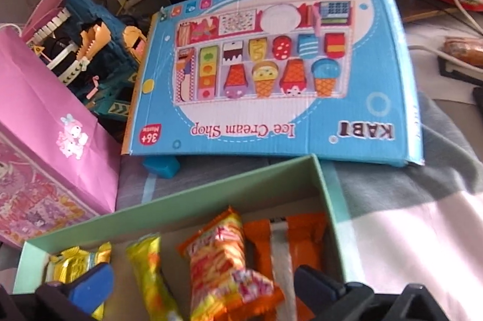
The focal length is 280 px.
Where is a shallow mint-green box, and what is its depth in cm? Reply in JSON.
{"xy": [289, 187], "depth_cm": 22.5}
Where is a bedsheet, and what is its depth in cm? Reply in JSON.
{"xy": [409, 225], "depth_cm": 18.3}
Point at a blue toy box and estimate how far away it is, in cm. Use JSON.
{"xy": [295, 67], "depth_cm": 24.8}
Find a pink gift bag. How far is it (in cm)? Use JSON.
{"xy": [8, 150], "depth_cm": 25.3}
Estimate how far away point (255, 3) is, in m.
0.274
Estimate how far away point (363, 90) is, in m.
0.215
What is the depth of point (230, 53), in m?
0.284
